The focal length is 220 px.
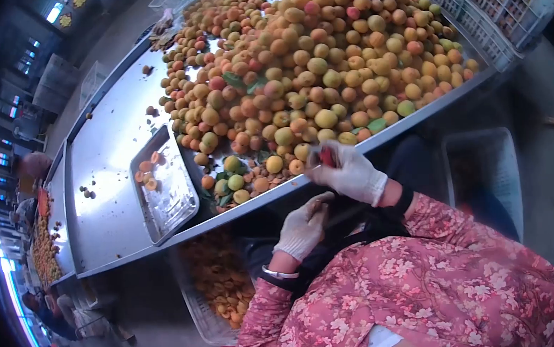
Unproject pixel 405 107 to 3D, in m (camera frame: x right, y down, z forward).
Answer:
(0.304, -0.151, 0.435)

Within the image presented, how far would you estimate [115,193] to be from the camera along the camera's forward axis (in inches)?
30.43

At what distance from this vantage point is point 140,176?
0.686 m

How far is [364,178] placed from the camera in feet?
0.960

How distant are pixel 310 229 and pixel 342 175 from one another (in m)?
0.118

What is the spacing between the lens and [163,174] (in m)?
0.671

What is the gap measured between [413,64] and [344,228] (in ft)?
1.657

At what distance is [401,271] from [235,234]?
593 mm

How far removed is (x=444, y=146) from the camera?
0.536 m

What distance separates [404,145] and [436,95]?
18.2 cm

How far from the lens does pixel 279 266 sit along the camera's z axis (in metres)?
0.349

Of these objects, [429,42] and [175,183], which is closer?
[429,42]

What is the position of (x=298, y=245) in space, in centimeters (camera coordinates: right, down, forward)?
(3.4, 12.2, 35.1)

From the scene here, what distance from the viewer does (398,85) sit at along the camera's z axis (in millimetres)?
442

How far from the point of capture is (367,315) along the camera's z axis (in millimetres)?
185

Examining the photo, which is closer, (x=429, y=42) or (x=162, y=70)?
(x=429, y=42)

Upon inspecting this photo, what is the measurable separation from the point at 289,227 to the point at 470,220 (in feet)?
1.035

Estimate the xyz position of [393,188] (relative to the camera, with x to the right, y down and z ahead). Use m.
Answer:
(0.173, 0.026, 0.293)

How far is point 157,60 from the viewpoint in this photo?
0.813m

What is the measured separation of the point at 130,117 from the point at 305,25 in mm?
828

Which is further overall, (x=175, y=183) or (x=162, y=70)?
(x=162, y=70)
